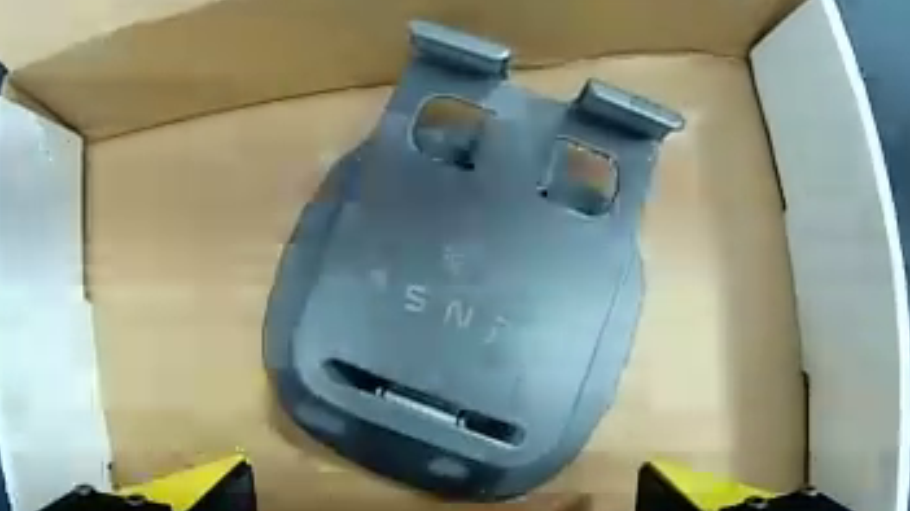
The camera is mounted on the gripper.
Does the dark grey metal phone stand measure less than 1.7 inches from side to side?
No
Compute the depth of the dark grey metal phone stand in camera coordinates. Use a full sentence.
Relative to the camera, the dark grey metal phone stand sits at a depth of 4.0 inches.
